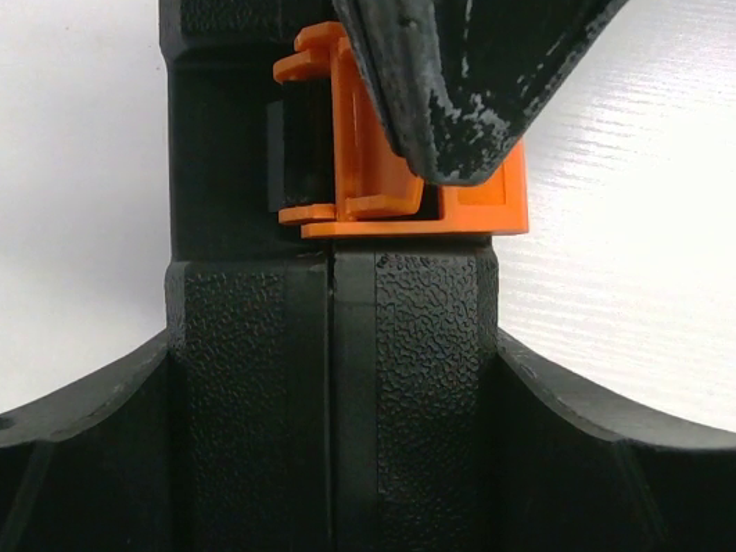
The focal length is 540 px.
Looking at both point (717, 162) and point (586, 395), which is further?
point (717, 162)

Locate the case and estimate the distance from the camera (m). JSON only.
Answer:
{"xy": [333, 395], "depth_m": 0.116}

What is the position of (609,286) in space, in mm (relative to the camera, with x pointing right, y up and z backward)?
(100, -4, -229)

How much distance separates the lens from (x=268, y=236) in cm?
12.1

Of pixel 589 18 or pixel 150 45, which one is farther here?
pixel 150 45

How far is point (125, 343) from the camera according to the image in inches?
10.30

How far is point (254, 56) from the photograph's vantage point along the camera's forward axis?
120 mm

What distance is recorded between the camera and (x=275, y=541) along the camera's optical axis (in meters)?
0.114

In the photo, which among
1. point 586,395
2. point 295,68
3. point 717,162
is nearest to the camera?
point 586,395

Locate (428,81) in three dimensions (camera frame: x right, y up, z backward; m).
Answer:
(0.008, 0.026, -0.071)

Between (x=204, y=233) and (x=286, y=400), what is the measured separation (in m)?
0.041

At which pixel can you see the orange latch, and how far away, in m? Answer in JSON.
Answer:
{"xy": [381, 194], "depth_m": 0.109}

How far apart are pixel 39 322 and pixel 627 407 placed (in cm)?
27.7

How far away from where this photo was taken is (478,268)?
0.385ft

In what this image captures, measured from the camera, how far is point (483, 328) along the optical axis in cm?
11.7

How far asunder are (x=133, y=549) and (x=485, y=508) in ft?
0.230

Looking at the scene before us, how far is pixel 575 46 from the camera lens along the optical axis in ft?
0.229

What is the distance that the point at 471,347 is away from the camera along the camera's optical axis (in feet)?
0.382

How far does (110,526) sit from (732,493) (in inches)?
3.28
